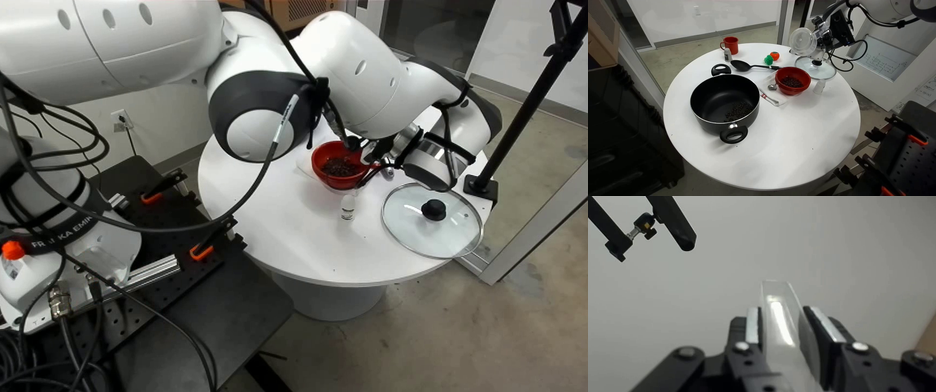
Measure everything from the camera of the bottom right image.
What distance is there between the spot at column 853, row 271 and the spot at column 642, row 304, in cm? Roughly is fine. About 95 centimeters.
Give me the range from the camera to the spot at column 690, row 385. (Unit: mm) About 108 millimeters.
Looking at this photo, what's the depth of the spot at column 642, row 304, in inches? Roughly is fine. About 58 inches.
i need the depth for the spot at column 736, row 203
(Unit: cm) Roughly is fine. About 164 centimeters.
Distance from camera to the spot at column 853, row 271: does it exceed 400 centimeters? No.
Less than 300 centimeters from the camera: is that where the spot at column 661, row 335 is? Yes.
